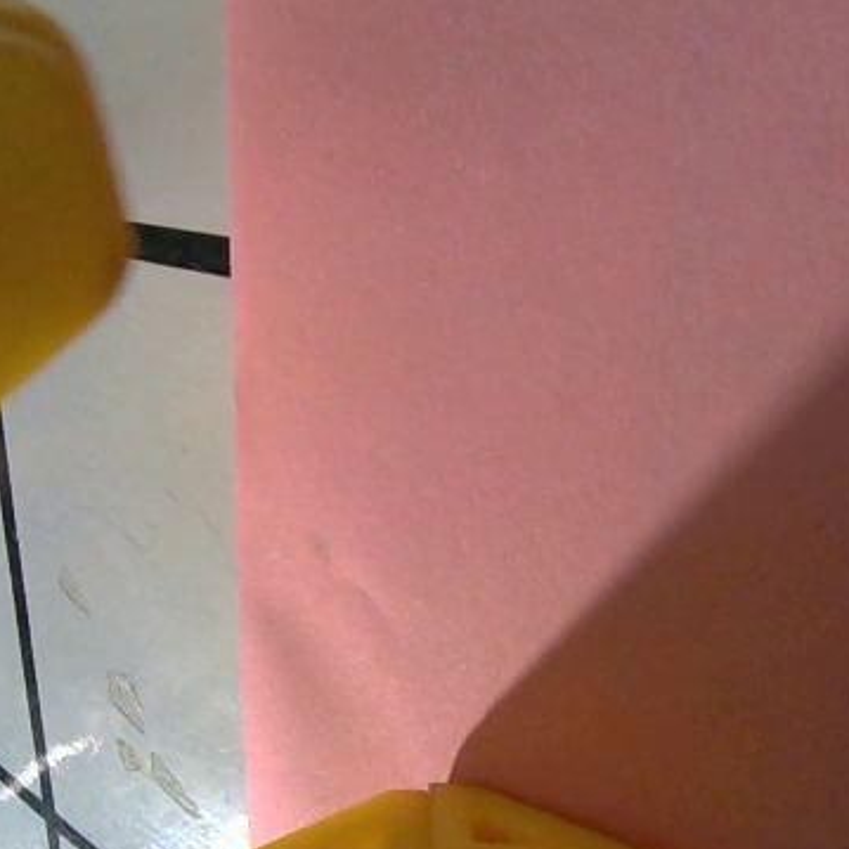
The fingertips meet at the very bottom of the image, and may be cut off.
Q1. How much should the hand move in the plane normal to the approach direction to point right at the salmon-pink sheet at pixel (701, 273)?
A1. right 1.7 cm, up 5.8 cm

